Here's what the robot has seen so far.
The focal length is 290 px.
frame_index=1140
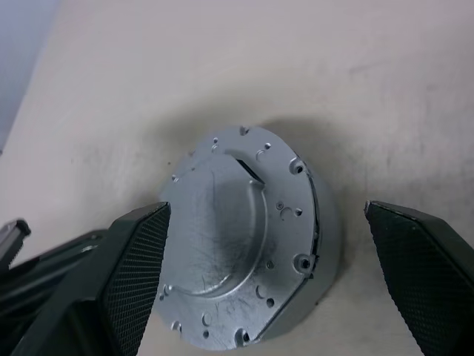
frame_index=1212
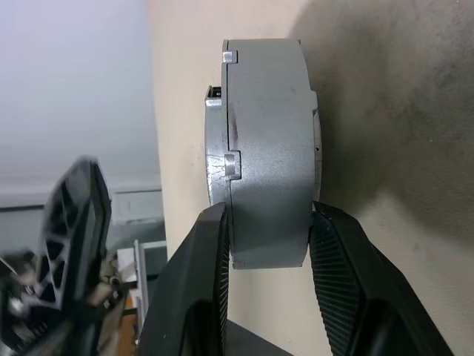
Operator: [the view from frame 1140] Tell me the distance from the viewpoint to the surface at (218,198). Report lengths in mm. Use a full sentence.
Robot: The distance from the camera to the surface at (218,198) comes out to 123 mm.
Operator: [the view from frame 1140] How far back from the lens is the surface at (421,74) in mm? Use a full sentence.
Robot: The photo places the surface at (421,74) at a depth of 123 mm.
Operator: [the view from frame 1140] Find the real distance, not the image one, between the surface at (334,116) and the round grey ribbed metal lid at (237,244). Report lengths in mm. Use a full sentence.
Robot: The vector from the surface at (334,116) to the round grey ribbed metal lid at (237,244) has a length of 78 mm.
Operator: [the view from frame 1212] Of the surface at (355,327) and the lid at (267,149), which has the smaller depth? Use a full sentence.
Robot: Looking at the surface at (355,327) and the lid at (267,149), the camera sits closer to the surface at (355,327).
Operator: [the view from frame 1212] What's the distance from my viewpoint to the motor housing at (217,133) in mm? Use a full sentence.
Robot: From where the picture was taken, the motor housing at (217,133) is about 91 mm away.
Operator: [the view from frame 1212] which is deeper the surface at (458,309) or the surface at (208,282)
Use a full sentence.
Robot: Out of the surface at (458,309) and the surface at (208,282), the one further from the camera is the surface at (458,309).
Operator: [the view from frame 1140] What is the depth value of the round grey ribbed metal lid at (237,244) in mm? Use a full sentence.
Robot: The round grey ribbed metal lid at (237,244) sits 112 mm from the camera.
